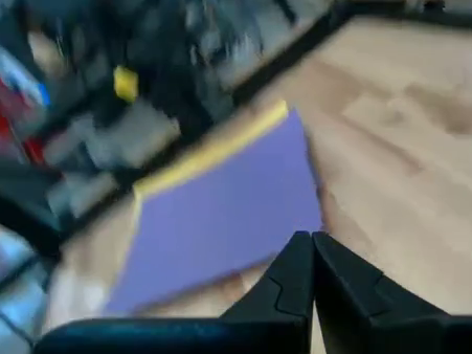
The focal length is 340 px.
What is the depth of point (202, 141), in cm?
62.0
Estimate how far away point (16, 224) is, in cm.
59.9
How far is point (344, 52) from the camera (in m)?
0.574
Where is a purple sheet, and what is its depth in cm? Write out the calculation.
Position in the image: (220, 223)
Edge pixels: (116, 284), (309, 167)
Apparent span = √((309 − 116)² + (284 − 167)²) = 226 px
Physical span ≈ 30.4 cm
Depth = focal length × physical span / apparent span = 340 × 30.4 / 226 = 45.7 cm
